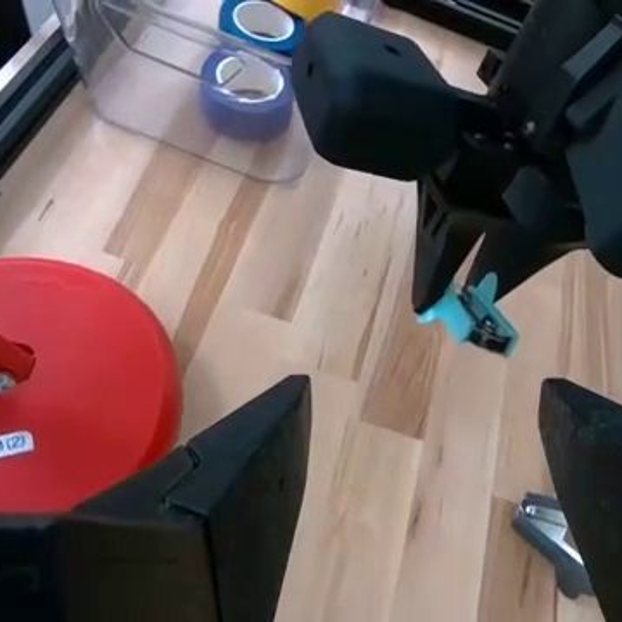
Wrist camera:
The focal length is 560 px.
How would you describe where the blue tape roll at pixel [254, 76] is, relative to the fingers, on all three gripper axes?
left: 8.3cm, then up: 7.6cm, then forward: 25.5cm
